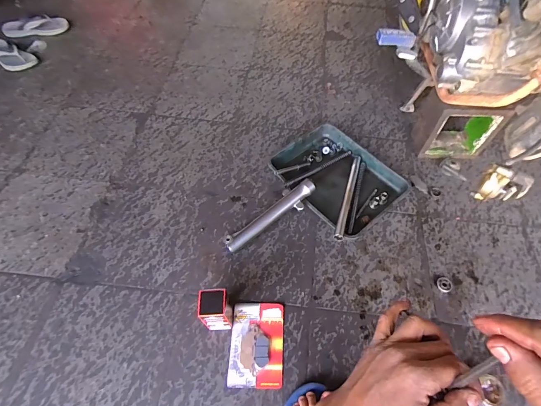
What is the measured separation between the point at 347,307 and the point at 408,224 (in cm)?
30.2

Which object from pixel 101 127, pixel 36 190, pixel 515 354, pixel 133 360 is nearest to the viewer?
pixel 515 354

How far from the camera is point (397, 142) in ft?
3.295

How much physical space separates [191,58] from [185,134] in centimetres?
41.5

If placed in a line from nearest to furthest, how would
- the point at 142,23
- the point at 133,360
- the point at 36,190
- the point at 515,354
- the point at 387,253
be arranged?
the point at 515,354
the point at 133,360
the point at 387,253
the point at 36,190
the point at 142,23

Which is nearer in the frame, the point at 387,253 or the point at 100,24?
the point at 387,253

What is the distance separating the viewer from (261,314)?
0.711 meters

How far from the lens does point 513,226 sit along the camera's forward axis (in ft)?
2.729

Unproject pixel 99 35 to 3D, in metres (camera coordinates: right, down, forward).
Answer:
(-0.681, -0.667, 1.284)

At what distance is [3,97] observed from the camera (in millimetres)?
1102

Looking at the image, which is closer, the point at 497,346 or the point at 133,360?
the point at 497,346

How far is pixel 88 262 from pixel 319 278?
22.77 inches

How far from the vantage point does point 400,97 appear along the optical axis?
1122 millimetres

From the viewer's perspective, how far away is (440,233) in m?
0.823

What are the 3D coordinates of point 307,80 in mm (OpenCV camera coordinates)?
(146, -467, 1179)

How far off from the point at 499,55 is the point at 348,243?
1.817 feet

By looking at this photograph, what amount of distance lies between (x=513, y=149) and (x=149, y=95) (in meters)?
1.096

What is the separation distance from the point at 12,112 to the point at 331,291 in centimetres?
116.8

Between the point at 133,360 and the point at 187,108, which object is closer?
the point at 133,360

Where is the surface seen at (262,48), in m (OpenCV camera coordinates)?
(-0.030, -0.634, 1.283)

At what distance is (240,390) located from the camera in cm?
62.8

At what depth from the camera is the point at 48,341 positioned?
0.693m

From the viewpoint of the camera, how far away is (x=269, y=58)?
125.0cm
